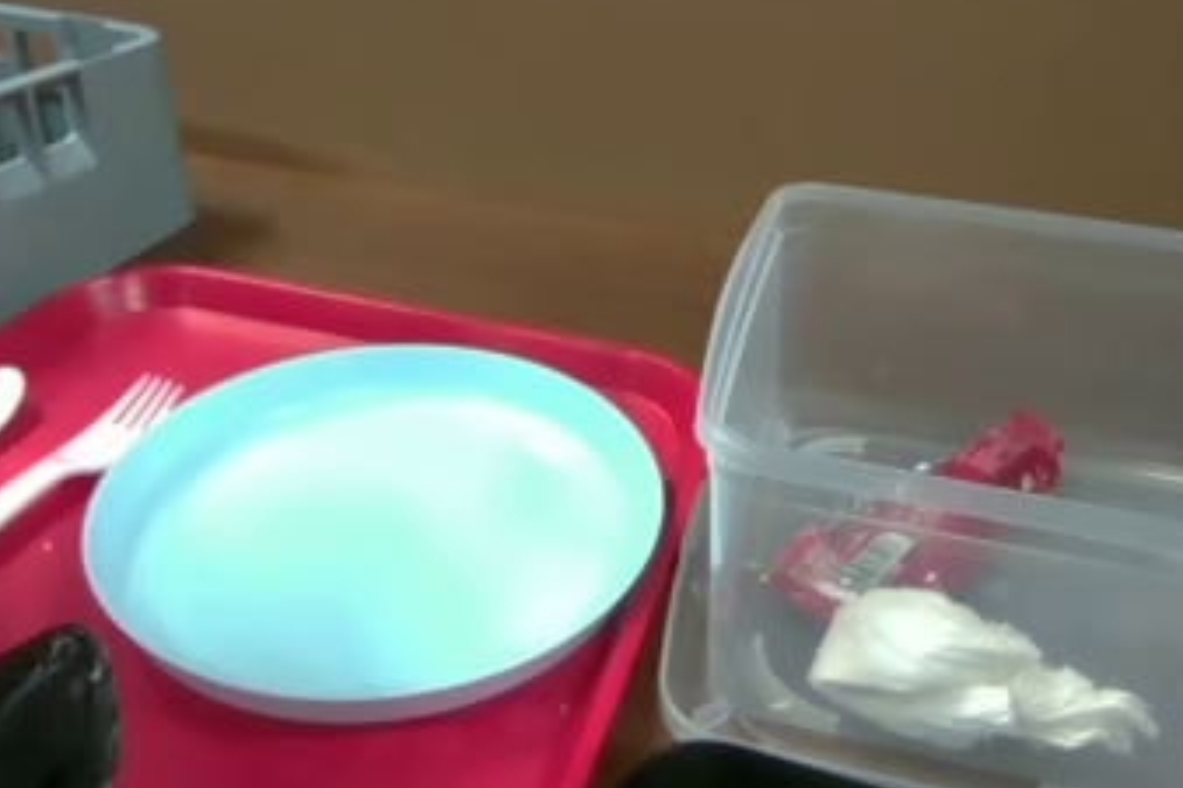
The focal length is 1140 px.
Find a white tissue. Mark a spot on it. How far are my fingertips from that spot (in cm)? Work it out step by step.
Where the fingertips would meet: pixel (659, 682), depth ≈ 9.5 cm
White tissue: pixel (932, 670), depth ≈ 29.5 cm
Ahead = object depth - fingertip depth = 29.5 - 9.5 = 20.0 cm
Right of the fingertips ≈ 7.1 cm
Down from the fingertips ≈ 7.1 cm
Total distance = sqrt(ahead^2 + right^2 + down^2) = sqrt(20.0^2 + 7.1^2 + 7.1^2) = 22.4 cm
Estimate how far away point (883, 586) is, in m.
0.290
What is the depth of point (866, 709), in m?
0.305
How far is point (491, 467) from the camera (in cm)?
42.0
